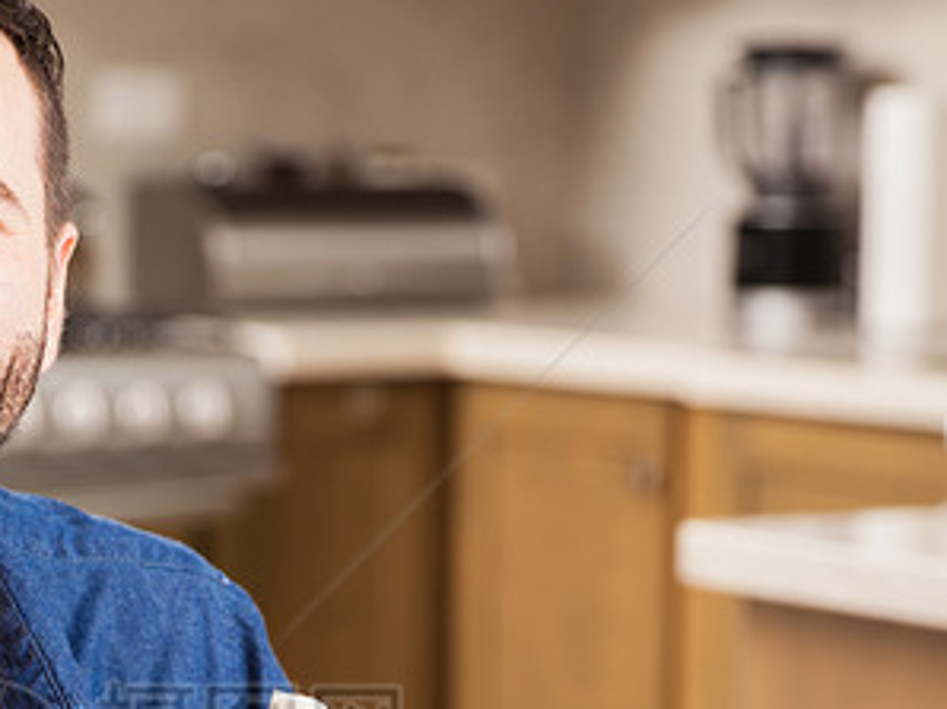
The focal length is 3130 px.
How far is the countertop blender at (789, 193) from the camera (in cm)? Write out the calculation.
Opposite edges: (797, 42), (777, 345)
Real size ≈ 39.0 cm
Size in pixels = √((797 - 777)² + (345 - 42)²) = 304 px
Distance from the camera = focal length · real size / size in pixels = 3130 · 39.0 / 304 = 401.5 cm
